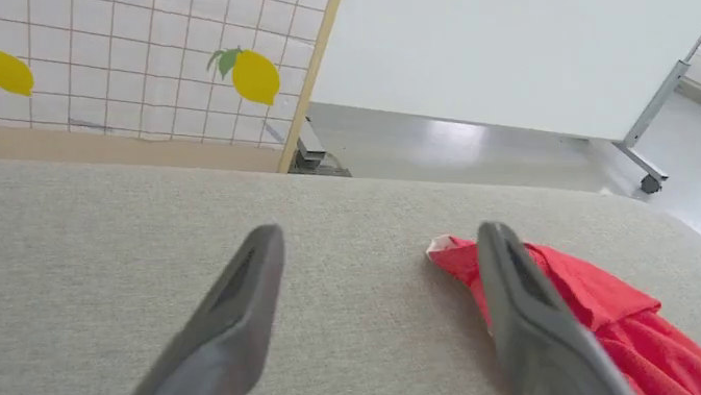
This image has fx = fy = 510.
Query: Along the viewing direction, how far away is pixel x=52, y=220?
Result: 25.7 centimetres
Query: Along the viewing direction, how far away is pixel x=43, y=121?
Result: 74.4 centimetres
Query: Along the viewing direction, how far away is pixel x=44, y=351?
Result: 19.7 centimetres
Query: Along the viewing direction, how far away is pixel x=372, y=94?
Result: 114.1 centimetres
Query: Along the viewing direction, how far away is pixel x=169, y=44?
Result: 73.8 centimetres
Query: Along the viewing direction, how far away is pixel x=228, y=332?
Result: 7.9 centimetres
